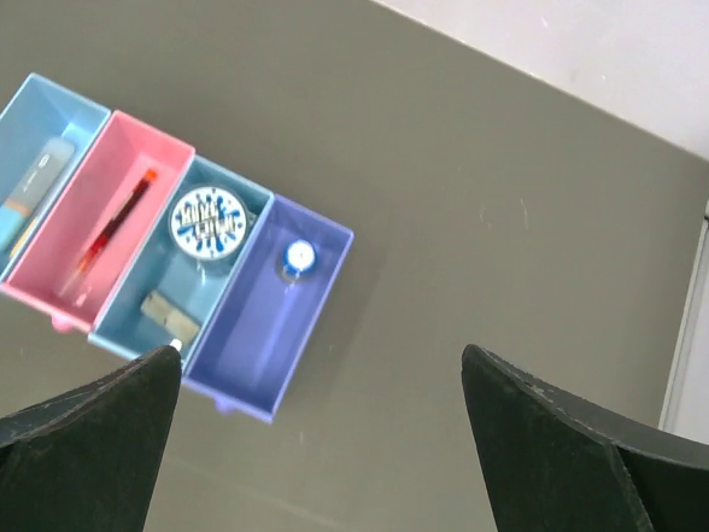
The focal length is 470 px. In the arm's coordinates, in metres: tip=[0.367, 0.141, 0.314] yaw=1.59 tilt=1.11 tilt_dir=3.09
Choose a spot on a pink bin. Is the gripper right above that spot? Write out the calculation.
Pink bin: at (129, 147)
Where the gripper would land: (272, 387)
Gap right in the image ~ -0.138 m
Gap up in the image ~ 0.208 m
Image right, in the arm's axes = (cos(yaw), sin(yaw)) = (cos(1.59), sin(1.59)) = (-0.019, 1.000)
Image up, in the arm's axes = (-sin(yaw), cos(yaw)) = (-1.000, -0.019)
Move = gap right * image right + gap up * image up = -0.138 * (-0.019, 1.000) + 0.208 * (-1.000, -0.019) = (-0.205, -0.142) m
Goal = tip + move = (0.367, 0.141) + (-0.205, -0.142) = (0.162, -0.001) m
Length of the move = sqrt((-0.205)**2 + (-0.142)**2) = 0.249 m
Lined up (within 0.02 m)? 0.249 >= 0.02, so no
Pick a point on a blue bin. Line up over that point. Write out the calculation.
Blue bin: at (44, 112)
Where the gripper would land: (272, 387)
Gap right in the image ~ -0.209 m
Gap up in the image ~ 0.228 m
Image right, in the arm's axes = (cos(yaw), sin(yaw)) = (cos(1.59), sin(1.59)) = (-0.019, 1.000)
Image up, in the arm's axes = (-sin(yaw), cos(yaw)) = (-1.000, -0.019)
Move = gap right * image right + gap up * image up = -0.209 * (-0.019, 1.000) + 0.228 * (-1.000, -0.019) = (-0.224, -0.213) m
Goal = tip + move = (0.367, 0.141) + (-0.224, -0.213) = (0.143, -0.072) m
Length of the move = sqrt((-0.224)**2 + (-0.213)**2) = 0.309 m
Lined up before moving (within 0.02 m)? 0.309 >= 0.02, so no
